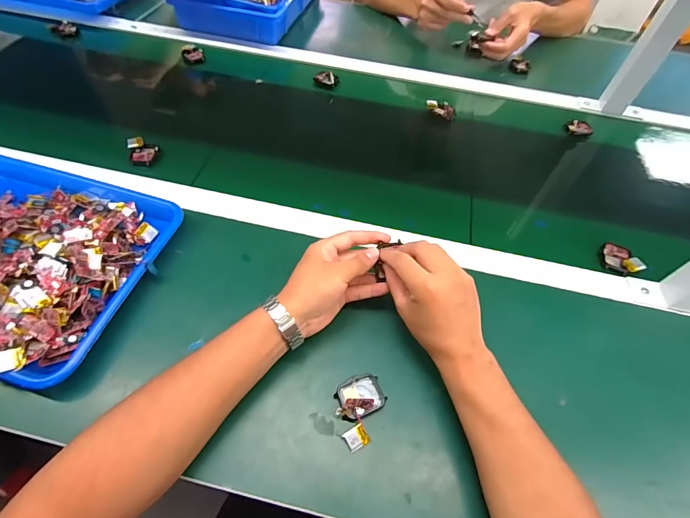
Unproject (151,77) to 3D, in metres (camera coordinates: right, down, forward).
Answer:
(-0.522, -0.490, 1.007)

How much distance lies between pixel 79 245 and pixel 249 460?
29.5 centimetres

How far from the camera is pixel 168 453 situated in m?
0.30

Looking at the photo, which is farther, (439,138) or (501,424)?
(439,138)

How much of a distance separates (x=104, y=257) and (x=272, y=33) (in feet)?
1.89

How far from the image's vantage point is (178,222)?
46.4cm

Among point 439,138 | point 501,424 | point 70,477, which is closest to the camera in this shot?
point 70,477

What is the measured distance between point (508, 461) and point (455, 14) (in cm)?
78.6

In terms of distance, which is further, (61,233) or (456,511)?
(61,233)

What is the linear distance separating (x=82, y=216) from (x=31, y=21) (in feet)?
2.60

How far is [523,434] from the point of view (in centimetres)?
31.1

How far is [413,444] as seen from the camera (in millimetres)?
364

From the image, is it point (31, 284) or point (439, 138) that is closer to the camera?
point (31, 284)

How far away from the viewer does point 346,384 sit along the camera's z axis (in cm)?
38.5

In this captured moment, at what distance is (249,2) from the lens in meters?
0.74

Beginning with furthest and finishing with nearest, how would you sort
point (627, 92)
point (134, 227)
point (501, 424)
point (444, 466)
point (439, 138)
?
point (439, 138), point (627, 92), point (134, 227), point (444, 466), point (501, 424)

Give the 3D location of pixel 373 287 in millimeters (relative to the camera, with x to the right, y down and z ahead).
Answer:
(32, 31, 411)

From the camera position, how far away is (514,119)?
110.0 cm

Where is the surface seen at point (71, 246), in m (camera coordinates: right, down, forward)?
(-0.300, -0.014, 0.408)

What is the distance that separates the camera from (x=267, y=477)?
0.34 m

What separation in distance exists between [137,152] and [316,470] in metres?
0.50

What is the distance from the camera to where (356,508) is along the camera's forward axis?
33.0 centimetres

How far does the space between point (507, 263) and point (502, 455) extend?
0.33m
